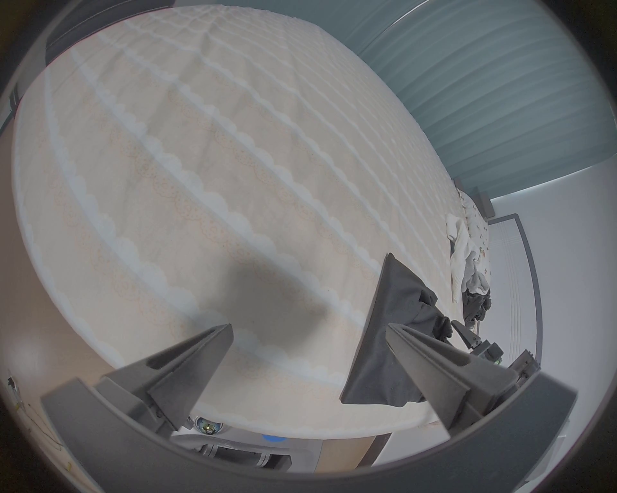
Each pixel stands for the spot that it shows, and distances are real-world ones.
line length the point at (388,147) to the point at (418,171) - 180 mm
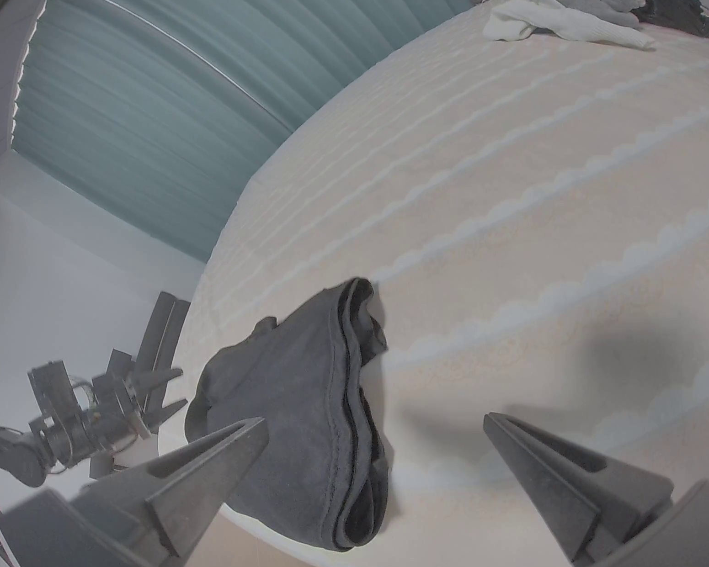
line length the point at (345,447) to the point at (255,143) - 1783 mm
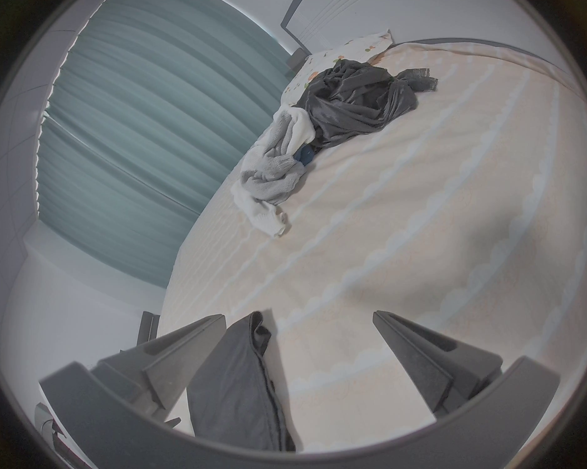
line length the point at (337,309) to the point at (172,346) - 147 mm
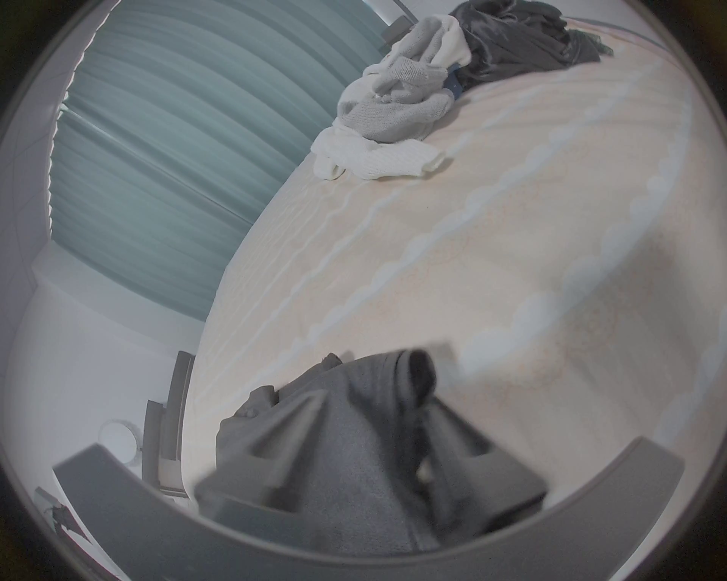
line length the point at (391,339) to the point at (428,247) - 64 mm
